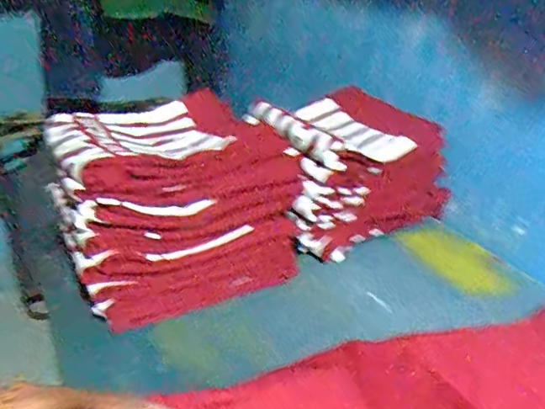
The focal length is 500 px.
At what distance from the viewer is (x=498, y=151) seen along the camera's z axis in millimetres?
858

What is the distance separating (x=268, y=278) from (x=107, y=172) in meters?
0.30

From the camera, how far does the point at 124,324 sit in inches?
25.68

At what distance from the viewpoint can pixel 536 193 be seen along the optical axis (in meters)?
0.83

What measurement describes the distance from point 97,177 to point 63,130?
13.2 cm

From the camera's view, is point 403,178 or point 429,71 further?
point 429,71

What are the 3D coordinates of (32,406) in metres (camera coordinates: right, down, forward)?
(-0.184, 0.155, 0.386)

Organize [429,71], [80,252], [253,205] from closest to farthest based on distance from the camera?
[80,252] < [253,205] < [429,71]

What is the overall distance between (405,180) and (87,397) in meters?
0.57

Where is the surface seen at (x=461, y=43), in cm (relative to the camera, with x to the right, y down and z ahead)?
(32.6, -27.8, 86.7)

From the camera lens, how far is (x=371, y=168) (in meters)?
0.77

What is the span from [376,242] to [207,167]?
0.34 m

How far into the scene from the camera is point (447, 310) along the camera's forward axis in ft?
2.58

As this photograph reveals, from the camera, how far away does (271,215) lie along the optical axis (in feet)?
2.30

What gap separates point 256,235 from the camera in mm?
695

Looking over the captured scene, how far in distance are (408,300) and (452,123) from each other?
0.33 meters

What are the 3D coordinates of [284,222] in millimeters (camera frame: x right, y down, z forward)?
(18, 26, 723)

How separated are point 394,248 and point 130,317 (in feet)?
1.40

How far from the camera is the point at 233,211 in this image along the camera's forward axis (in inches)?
26.22

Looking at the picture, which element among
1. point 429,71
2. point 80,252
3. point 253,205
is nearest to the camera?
point 80,252

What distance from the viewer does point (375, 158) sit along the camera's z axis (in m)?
0.80

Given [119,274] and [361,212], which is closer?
[119,274]

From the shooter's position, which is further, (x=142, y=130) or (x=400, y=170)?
(x=400, y=170)
